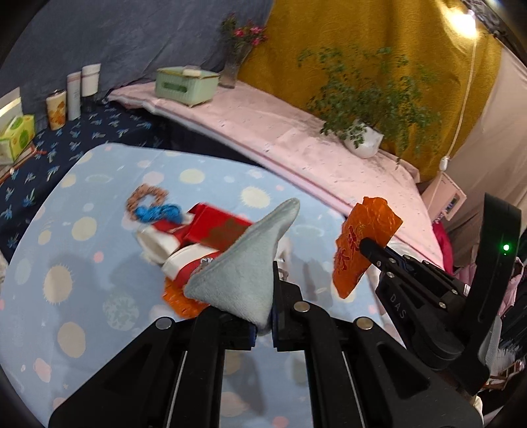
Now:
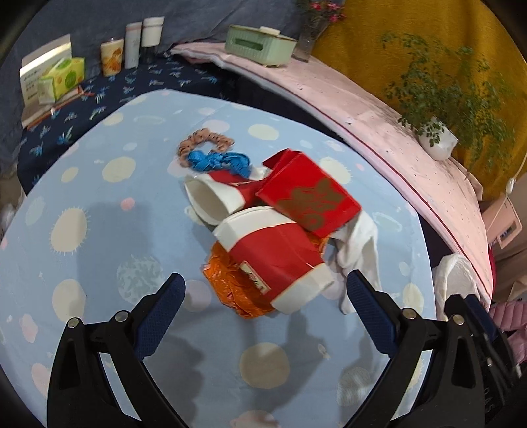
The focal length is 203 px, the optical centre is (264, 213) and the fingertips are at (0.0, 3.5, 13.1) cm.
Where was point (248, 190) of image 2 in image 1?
[181, 234]
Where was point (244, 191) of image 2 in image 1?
[178, 235]
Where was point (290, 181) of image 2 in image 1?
[206, 225]
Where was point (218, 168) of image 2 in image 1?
[158, 218]
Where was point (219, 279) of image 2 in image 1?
[174, 300]
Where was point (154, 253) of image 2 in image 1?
[126, 290]
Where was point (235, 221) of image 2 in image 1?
[174, 259]
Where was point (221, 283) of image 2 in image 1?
[176, 304]
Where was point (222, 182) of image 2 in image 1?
[162, 231]
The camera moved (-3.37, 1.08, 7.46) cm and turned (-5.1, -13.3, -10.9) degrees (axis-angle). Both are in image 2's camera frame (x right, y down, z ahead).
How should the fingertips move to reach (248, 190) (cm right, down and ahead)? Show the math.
Match in image 1: (181, 234)
Lens distortion: too large to triangulate
Depth by eye ≈ 17.8 cm
Right of the camera = (x - centre x) * depth / focal length = (248 - 264) * 17.8 / 203 = -1.4 cm
Down from the camera = (y - centre y) * depth / focal length = (190 - 213) * 17.8 / 203 = -2.0 cm
From the fingertips = (right, down, depth) - fingertips = (-1.4, -2.0, 17.8) - (0.0, 3.5, 13.1) = (-1.4, -5.5, 4.7) cm
Between the fingers? no
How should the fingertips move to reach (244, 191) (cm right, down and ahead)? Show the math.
Match in image 1: (178, 235)
Lens distortion: too large to triangulate
Depth by eye ≈ 17.5 cm
Right of the camera = (x - centre x) * depth / focal length = (244 - 264) * 17.5 / 203 = -1.7 cm
Down from the camera = (y - centre y) * depth / focal length = (191 - 213) * 17.5 / 203 = -1.9 cm
From the fingertips = (right, down, depth) - fingertips = (-1.7, -1.9, 17.5) - (0.0, 3.5, 13.1) = (-1.7, -5.4, 4.4) cm
Between the fingers? no
